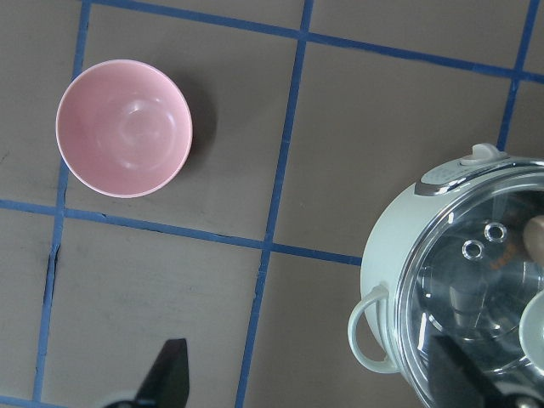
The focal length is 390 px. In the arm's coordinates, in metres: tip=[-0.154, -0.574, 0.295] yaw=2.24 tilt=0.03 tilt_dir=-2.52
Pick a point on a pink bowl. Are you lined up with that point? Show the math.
Pink bowl: pixel (125, 127)
Going straight down, the gripper lands at: (284, 236)
Gap right in the image ≈ -0.175 m
Gap up in the image ≈ 0.123 m
Image right, in the arm's axes = (cos(yaw), sin(yaw)) = (cos(2.24), sin(2.24)) = (-0.620, 0.784)
Image up, in the arm's axes = (-sin(yaw), cos(yaw)) = (-0.784, -0.620)
Move = gap right × image right + gap up × image up = -0.175 × (-0.620, 0.784) + 0.123 × (-0.784, -0.620) = (0.012, -0.213) m
Goal = tip + move = (-0.154, -0.574) + (0.012, -0.213) = (-0.142, -0.787) m
Distance to move = √(0.012² + (-0.213)²) = 0.213 m
Lined up (within 0.02 m)? 0.213 ≥ 0.02, so no
